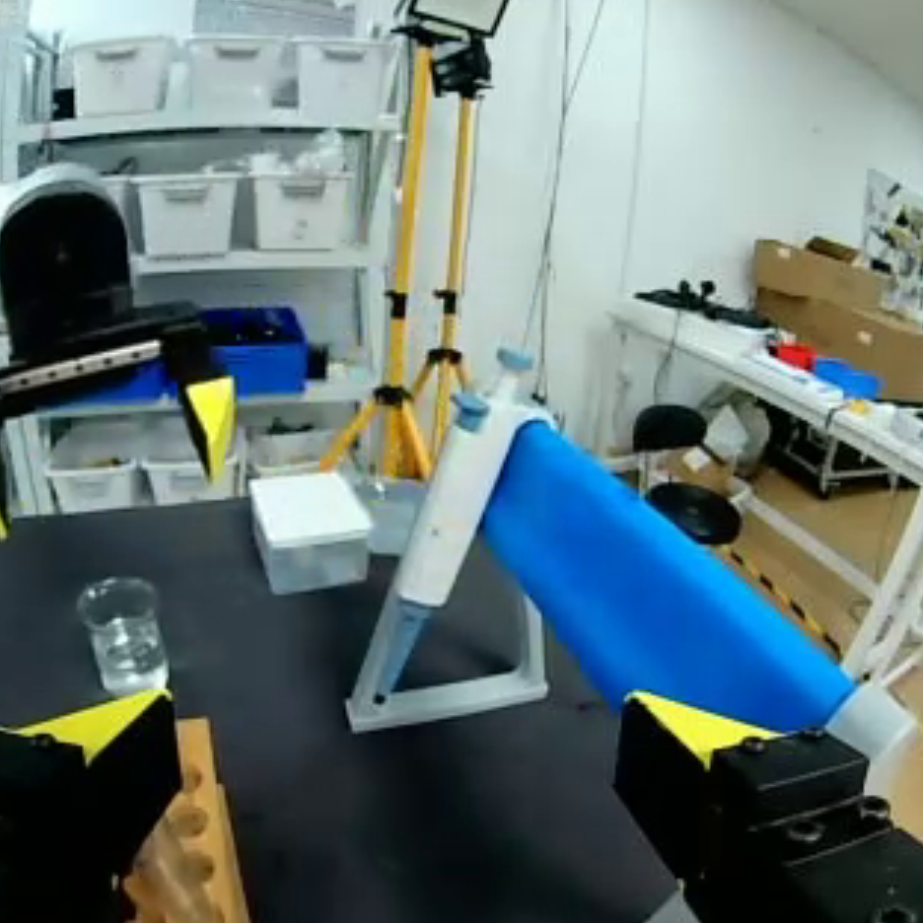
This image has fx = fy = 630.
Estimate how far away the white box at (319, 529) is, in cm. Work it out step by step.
True size ≈ 11.0 cm
Opposite edges: (259, 540), (370, 521)
Apparent size = √((370 - 259)² + (540 - 521)²) = 113 px
Depth = focal length × true size / apparent size = 630 × 11.0 / 113 = 61.3 cm
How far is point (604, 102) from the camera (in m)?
2.262
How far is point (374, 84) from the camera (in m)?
1.548
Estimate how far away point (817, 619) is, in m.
1.805
